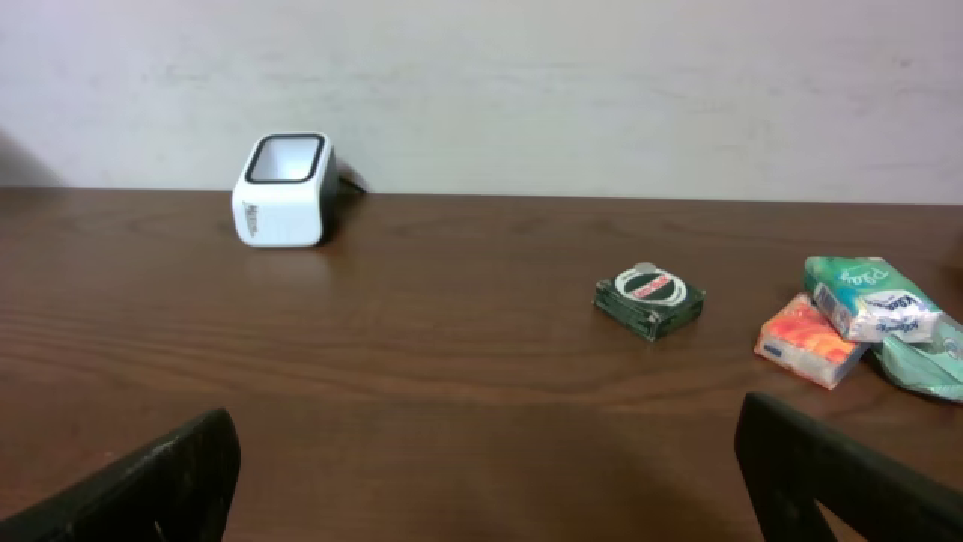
Does a 0.05 metres opening suffice to grasp the dark green Zam-Buk box across its width? Write 1 for yes and 0 for no.
0
